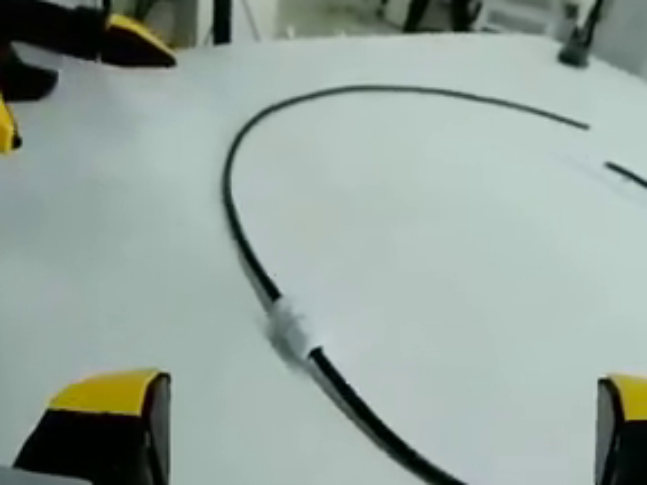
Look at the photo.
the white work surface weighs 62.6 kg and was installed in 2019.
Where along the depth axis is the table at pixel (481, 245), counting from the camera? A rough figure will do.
Around 32 centimeters.

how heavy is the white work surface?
it weighs 62.6 kg.

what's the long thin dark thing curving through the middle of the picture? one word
cable

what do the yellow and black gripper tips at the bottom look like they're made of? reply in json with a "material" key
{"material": "plastic"}

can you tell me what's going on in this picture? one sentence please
a black cable with a white piece around it lies in a curve on a white table, with yellow and black gripper fingers at the edges.

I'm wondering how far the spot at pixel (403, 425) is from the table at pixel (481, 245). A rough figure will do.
Around 16 centimeters.

